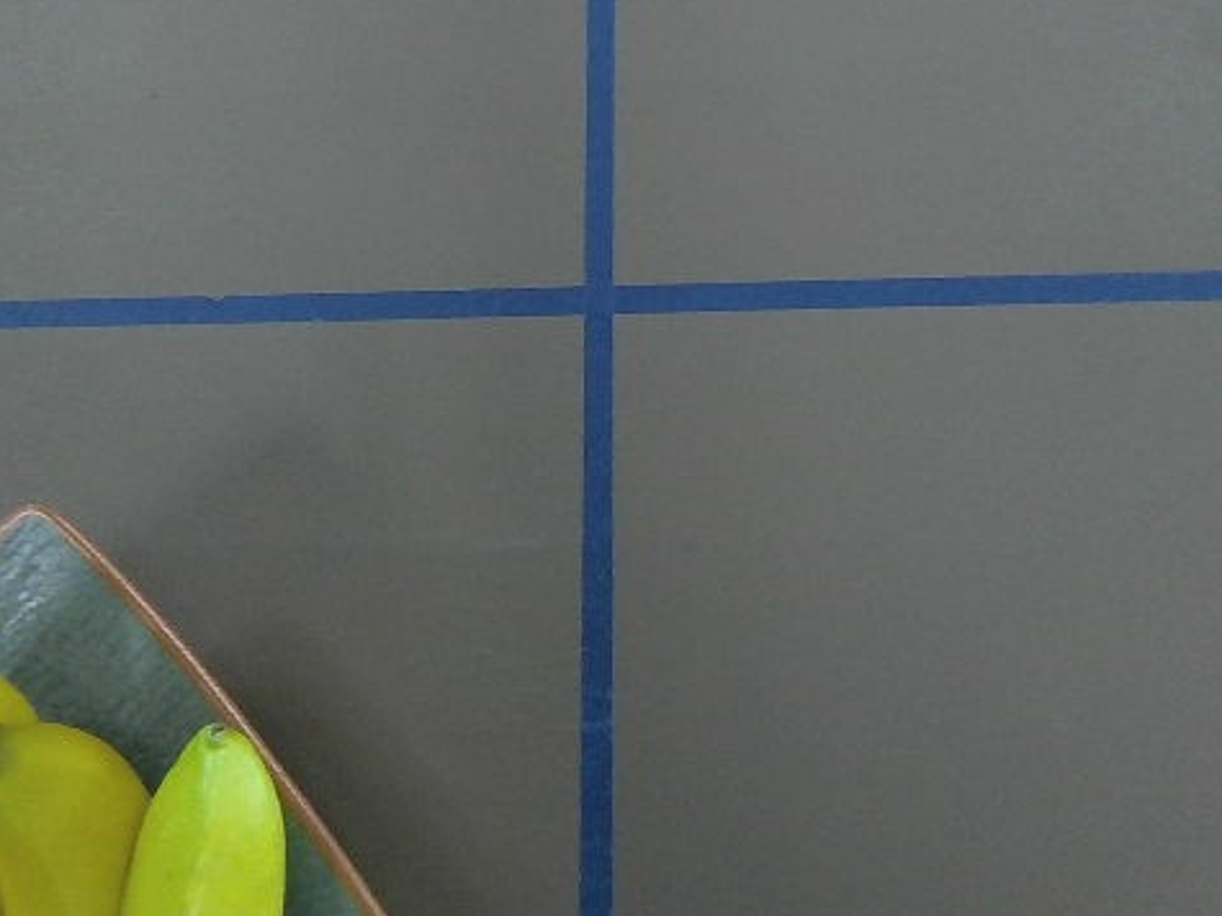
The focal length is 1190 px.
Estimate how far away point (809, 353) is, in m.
0.40
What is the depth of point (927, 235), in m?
0.41
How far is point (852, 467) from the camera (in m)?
0.39
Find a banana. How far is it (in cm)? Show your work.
Location: (207, 870)
Edges: (142, 825), (281, 825)
Apparent size = 281 - 142 = 139 px
Real size ≈ 3.4 cm
Depth = focal length · real size / apparent size = 1190 · 3.4 / 139 = 29.1 cm
